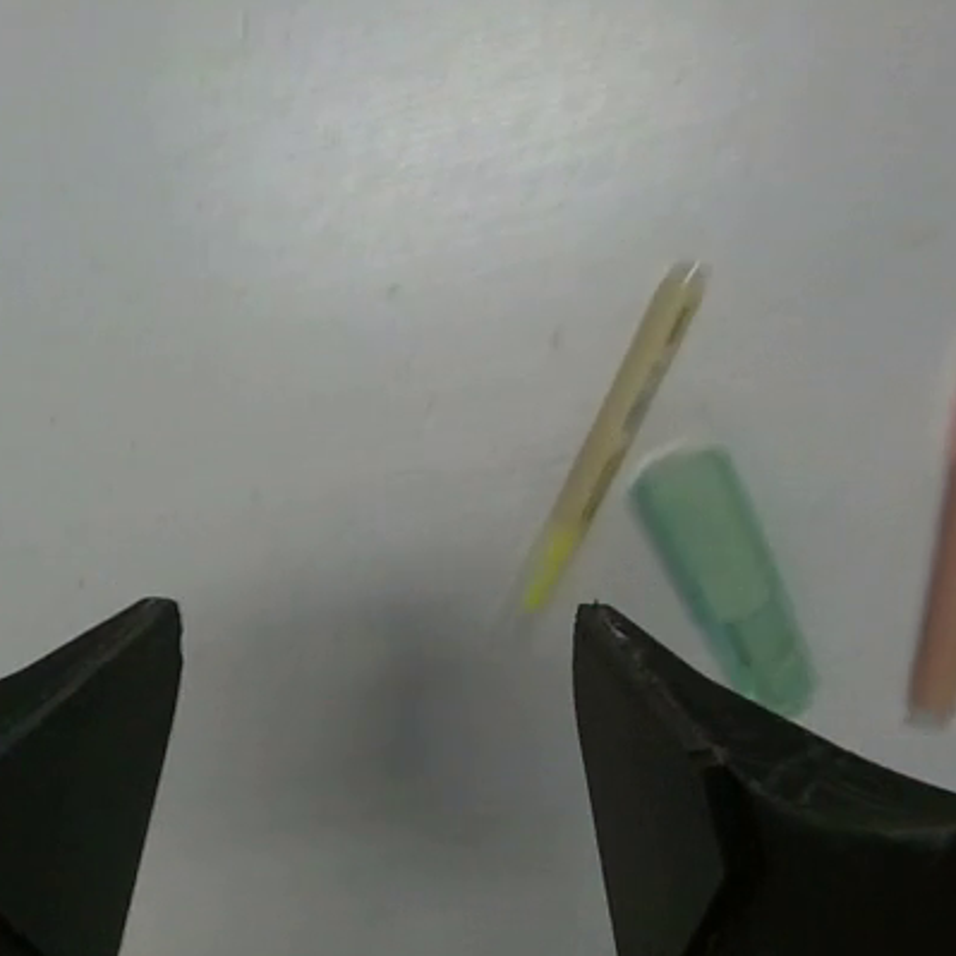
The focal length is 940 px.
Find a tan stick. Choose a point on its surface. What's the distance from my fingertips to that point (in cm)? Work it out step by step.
Where the fingertips would meet: at (372, 623), depth ≈ 14.9 cm
Tan stick: at (616, 432), depth ≈ 26.3 cm
Forward = object depth - fingertip depth = 26.3 - 14.9 = 11.4 cm
Right of the fingertips ≈ 6.4 cm
Down from the fingertips ≈ -4.0 cm
Total distance = sqrt(forward^2 + right^2 + down^2) = sqrt(11.4^2 + 6.4^2 + (-4.0)^2) = 13.7 cm
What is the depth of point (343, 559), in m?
0.281
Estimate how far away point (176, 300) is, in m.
0.270
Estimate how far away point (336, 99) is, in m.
0.257
